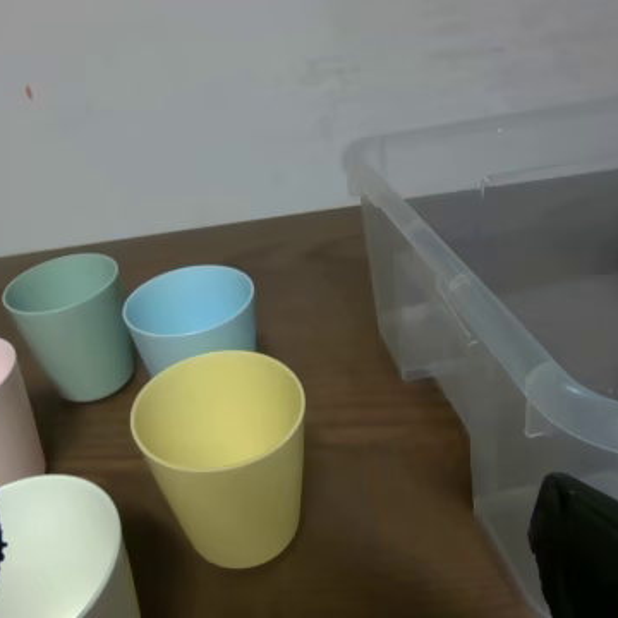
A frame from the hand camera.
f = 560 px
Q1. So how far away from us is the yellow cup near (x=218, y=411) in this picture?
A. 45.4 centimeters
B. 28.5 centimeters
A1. B

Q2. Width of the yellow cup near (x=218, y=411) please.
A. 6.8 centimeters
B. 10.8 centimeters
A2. A

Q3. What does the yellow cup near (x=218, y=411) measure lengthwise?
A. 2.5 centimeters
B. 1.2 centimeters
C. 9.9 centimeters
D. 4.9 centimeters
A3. C

